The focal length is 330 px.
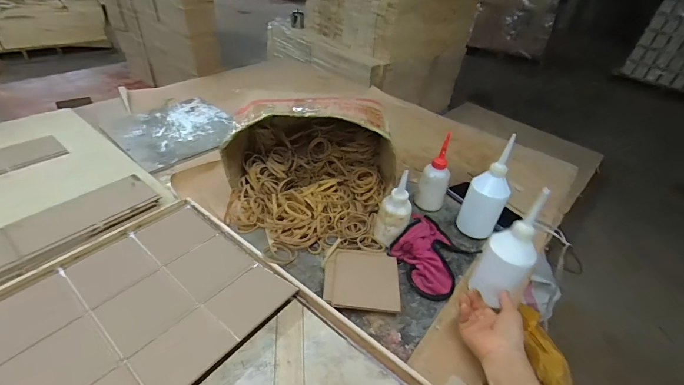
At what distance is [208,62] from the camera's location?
122.7 cm

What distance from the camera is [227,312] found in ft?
1.58

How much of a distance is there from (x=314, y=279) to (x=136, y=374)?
0.27 metres

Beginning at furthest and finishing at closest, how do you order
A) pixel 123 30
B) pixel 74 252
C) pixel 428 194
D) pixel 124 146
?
1. pixel 123 30
2. pixel 124 146
3. pixel 428 194
4. pixel 74 252

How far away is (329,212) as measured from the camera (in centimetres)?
65.0

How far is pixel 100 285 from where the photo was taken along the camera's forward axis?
0.52m

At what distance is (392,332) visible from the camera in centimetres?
48.9

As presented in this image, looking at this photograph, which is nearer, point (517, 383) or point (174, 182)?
point (517, 383)

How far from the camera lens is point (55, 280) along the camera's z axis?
51.8 cm

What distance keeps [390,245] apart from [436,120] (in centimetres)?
64.6

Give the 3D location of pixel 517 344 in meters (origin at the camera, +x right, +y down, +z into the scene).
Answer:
(0.228, 0.198, 0.429)

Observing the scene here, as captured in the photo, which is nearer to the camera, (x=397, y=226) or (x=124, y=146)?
(x=397, y=226)

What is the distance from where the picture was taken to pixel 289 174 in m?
0.71

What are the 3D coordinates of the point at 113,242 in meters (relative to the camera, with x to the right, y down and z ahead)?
(-0.404, 0.088, 0.583)

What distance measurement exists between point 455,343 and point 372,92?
84.0 centimetres

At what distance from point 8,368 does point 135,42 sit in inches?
57.36

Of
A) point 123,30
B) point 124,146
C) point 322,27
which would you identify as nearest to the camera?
point 124,146

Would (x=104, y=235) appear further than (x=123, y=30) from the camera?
No

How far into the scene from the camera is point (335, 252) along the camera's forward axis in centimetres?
57.5

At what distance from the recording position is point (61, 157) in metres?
0.78

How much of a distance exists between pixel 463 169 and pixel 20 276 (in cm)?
91.0

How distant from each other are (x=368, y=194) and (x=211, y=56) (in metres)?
0.93

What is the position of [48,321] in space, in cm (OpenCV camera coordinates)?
(-41.8, 18.3, 46.9)
